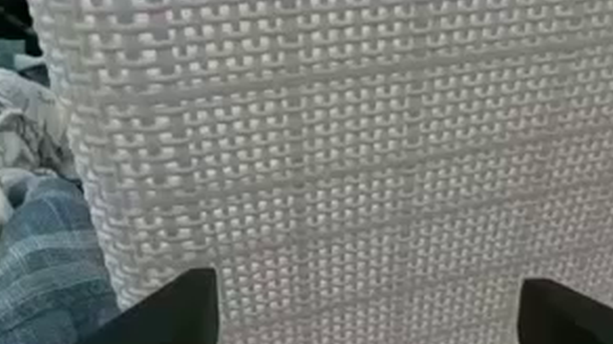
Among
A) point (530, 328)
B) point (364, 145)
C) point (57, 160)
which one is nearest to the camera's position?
point (530, 328)

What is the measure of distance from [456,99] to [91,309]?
14.3 centimetres

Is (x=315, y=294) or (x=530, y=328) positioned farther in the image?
(x=315, y=294)

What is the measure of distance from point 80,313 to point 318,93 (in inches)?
5.00

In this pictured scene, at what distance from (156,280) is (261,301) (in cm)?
2.9

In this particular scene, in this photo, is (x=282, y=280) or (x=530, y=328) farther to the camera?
(x=282, y=280)

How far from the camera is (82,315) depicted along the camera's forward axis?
0.749 ft

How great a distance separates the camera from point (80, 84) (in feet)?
0.464

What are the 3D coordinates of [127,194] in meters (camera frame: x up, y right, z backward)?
(-0.005, -0.041, -0.156)

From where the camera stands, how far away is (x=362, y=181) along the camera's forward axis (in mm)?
171

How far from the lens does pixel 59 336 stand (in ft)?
0.725

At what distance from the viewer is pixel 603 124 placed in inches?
7.34

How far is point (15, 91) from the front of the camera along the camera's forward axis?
1.406 ft

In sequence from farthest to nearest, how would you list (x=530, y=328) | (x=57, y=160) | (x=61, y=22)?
(x=57, y=160), (x=61, y=22), (x=530, y=328)

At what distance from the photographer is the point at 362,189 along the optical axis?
0.172m

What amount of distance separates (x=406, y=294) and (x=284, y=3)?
0.322 feet

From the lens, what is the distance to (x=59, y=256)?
23.4cm

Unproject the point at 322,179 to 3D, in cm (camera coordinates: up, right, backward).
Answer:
(-0.2, 0.4, -16.6)

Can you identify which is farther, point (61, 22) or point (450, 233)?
point (450, 233)

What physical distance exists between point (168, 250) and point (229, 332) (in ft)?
0.112

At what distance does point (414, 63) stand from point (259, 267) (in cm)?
6.5

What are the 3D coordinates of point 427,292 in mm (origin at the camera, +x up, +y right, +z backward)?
(-36, 36, -201)

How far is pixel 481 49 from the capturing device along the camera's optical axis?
160mm
